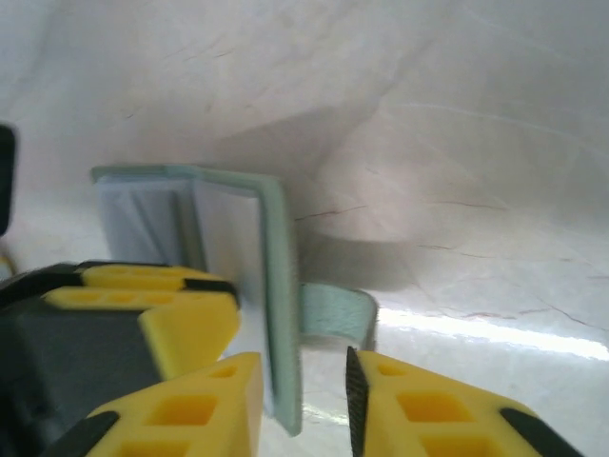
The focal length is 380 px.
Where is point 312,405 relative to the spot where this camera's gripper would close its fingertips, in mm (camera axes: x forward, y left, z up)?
(97, -5, -54)

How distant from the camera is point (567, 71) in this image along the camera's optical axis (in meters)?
0.10

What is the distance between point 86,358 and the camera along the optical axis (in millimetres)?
113

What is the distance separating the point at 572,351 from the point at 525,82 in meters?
0.09

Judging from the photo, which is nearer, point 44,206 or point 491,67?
point 491,67

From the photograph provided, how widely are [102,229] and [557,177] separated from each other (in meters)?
0.24

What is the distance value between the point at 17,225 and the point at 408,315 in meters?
0.32

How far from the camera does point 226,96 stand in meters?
0.16

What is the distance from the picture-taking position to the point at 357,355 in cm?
8.4

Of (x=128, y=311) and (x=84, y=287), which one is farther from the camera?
(x=84, y=287)

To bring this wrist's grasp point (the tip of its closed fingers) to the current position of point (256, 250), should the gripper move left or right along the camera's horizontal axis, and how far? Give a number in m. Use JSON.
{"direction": "left", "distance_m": 0.018}

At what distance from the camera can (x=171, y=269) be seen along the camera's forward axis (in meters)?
0.17

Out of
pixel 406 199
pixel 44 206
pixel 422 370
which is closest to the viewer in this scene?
pixel 422 370

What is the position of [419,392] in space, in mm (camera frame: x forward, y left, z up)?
(69, -22, -30)

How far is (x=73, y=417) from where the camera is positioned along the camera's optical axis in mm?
115

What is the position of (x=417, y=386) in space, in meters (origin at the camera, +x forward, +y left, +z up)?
(0.070, -0.022, -0.030)

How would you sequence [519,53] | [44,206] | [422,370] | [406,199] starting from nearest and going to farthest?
1. [422,370]
2. [519,53]
3. [406,199]
4. [44,206]

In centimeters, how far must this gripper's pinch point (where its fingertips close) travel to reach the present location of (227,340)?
5.6

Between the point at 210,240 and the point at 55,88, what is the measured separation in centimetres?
14.7

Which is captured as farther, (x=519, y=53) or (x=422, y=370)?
(x=519, y=53)

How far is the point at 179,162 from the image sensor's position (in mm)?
189

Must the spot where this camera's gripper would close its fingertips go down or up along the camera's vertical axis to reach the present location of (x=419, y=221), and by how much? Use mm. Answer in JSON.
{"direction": "up", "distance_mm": 38}

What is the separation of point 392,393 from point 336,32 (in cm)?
11.8

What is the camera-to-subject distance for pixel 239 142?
0.546 feet

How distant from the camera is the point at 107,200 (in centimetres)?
20.9

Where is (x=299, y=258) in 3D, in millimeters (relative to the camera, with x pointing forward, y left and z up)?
(168, 0, -13)

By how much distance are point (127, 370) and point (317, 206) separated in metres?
0.09
